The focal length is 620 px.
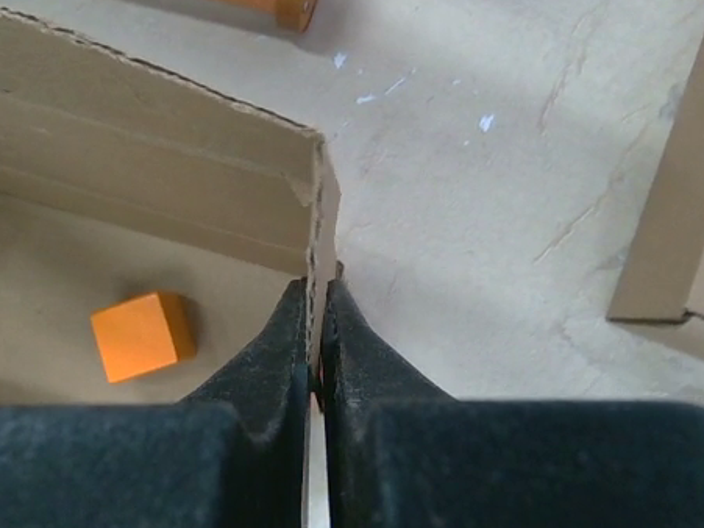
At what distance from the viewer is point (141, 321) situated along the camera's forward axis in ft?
0.763

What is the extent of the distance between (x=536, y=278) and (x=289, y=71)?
142mm

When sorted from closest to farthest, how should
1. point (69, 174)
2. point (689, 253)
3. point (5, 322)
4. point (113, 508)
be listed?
1. point (113, 508)
2. point (69, 174)
3. point (689, 253)
4. point (5, 322)

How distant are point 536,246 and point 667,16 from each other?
12.3cm

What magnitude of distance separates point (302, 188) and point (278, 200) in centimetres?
1.7

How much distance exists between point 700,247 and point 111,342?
0.213 metres

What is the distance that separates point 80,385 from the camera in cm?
25.8

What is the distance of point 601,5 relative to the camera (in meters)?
0.277

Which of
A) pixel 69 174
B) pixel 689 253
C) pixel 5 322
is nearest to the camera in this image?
pixel 69 174

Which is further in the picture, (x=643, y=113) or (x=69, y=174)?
(x=643, y=113)

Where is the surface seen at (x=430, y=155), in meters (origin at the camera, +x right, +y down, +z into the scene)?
(0.034, -0.048, 0.270)

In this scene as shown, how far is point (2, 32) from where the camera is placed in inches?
3.89

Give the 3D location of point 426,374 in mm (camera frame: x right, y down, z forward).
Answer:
(31, 46, 263)

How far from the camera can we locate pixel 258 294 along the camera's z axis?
261 millimetres

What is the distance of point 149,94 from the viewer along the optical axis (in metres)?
0.111

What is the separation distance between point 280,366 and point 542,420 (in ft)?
0.204

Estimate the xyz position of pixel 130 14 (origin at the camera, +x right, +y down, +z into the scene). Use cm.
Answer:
(-10.4, -11.6, 27.4)

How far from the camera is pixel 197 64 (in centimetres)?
27.2

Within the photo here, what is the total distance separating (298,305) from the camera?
0.124 m

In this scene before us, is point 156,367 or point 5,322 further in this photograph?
point 5,322

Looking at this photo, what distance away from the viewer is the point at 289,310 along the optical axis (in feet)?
0.400

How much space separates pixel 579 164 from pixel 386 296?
103 mm

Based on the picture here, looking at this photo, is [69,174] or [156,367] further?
[156,367]
